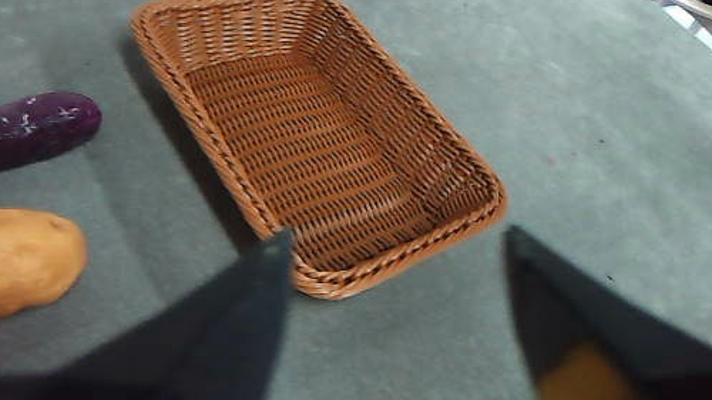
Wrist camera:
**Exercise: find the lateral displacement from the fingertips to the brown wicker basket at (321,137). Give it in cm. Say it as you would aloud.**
Left seven centimetres

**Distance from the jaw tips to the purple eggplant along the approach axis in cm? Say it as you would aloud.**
Twenty-nine centimetres

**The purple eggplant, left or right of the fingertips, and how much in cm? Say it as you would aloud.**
Left twenty-five centimetres

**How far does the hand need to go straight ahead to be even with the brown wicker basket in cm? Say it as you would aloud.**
Forty centimetres

